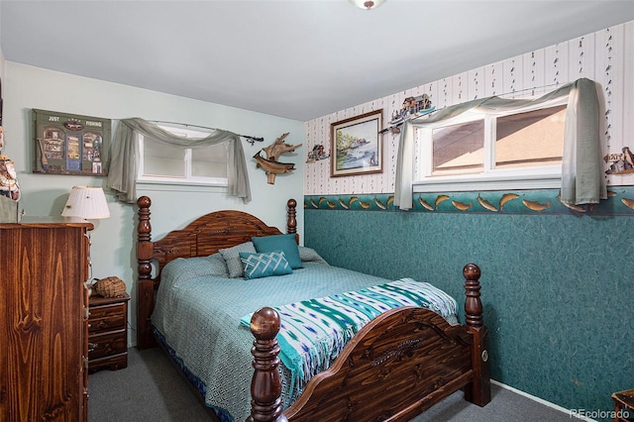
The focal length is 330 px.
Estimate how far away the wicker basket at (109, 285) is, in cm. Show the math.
Opposite edges: (91, 288), (126, 285)
Physical span ≈ 28.8 cm
Span in pixels = √((126 - 91)² + (288 - 285)²) = 35 px
Depth = focal length × physical span / span in pixels = 330 × 28.8 / 35 = 271.5 cm
